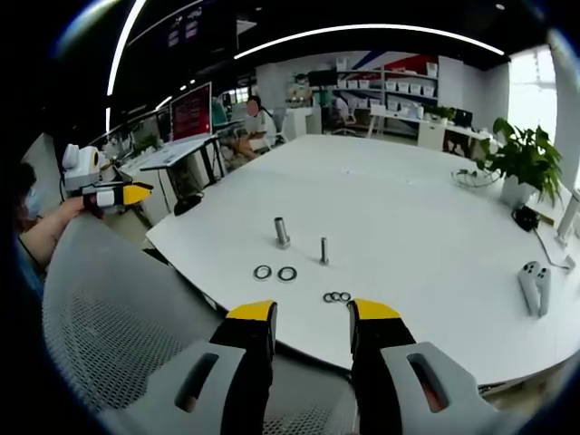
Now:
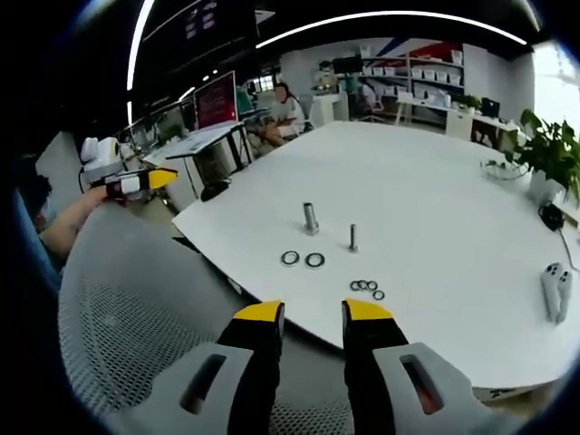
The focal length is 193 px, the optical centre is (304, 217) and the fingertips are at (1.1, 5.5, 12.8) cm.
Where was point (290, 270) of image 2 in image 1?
[263, 284]
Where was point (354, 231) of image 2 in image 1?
[325, 244]
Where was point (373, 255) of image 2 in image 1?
[345, 266]
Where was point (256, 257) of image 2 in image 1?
[230, 272]
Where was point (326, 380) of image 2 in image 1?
[309, 391]
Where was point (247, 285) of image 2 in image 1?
[221, 300]
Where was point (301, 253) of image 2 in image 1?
[273, 267]
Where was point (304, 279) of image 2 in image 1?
[278, 293]
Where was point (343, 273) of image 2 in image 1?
[315, 286]
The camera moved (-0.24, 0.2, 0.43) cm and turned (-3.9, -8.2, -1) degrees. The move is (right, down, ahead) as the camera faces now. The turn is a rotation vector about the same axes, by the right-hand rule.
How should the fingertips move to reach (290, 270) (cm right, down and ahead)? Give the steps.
Same point in image 1: (263, 284)
Lens distortion: small
Corrected for the turn = (263, 284) rotated by (3.9, 8.2, 1) degrees = (291, 268)
Shift in y = 268 - 270 = -2 px, too small to triangulate
Depth by eye: about 33.7 cm
Right of the camera: about -2.5 cm
Down from the camera: about 9.6 cm
From the fingertips = (right, down, depth) - fingertips = (-2.5, 9.6, 33.7) - (1.1, 5.5, 12.8) = (-3.6, 4.1, 20.9) cm
Is that point where the fingertips would close? no
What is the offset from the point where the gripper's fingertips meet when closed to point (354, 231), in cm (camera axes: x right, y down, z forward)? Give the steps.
Same point in image 1: (325, 244)
Lens distortion: small
Corrected for the turn = (325, 244) rotated by (3.9, 8.2, 1) degrees = (353, 232)
Shift in x = 353 - 354 = -1 px, too small to triangulate
Depth by eye: about 32.0 cm
Right of the camera: about 8.6 cm
Down from the camera: about 2.4 cm
From the fingertips = (right, down, depth) - fingertips = (8.6, 2.4, 32.0) - (1.1, 5.5, 12.8) = (7.5, -3.1, 19.2) cm
Is that point where the fingertips would close? no
